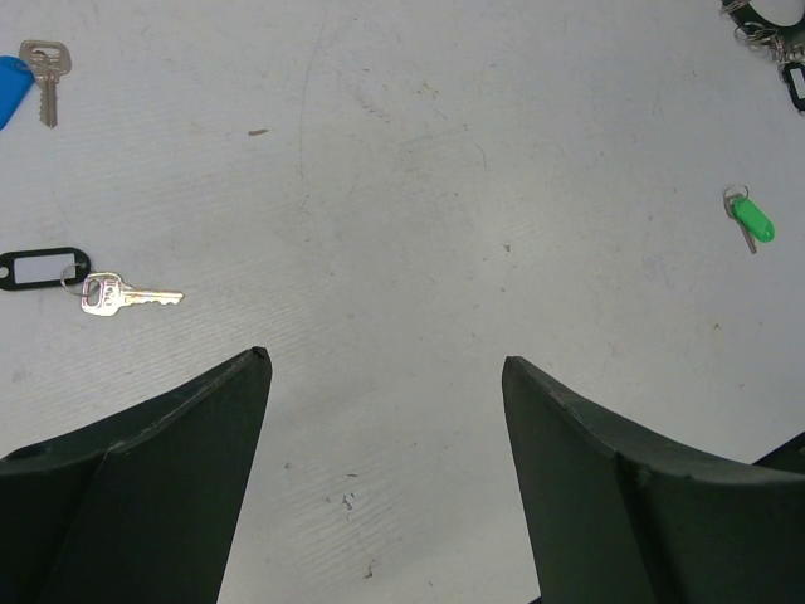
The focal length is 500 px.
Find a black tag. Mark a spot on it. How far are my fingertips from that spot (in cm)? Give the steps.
Where the fingertips would meet: pixel (383, 364), depth ≈ 14.9 cm
Black tag: pixel (73, 257), depth ≈ 27.5 cm
Ahead = object depth - fingertip depth = 27.5 - 14.9 = 12.6 cm
Right of the fingertips ≈ -17.9 cm
Down from the fingertips ≈ -4.5 cm
Total distance = √(ahead² + right² + down²) = √(12.6² + (-17.9)² + (-4.5)²) = 22.3 cm
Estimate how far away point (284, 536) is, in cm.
28.3
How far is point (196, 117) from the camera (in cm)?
30.8
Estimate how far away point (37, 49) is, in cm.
28.9
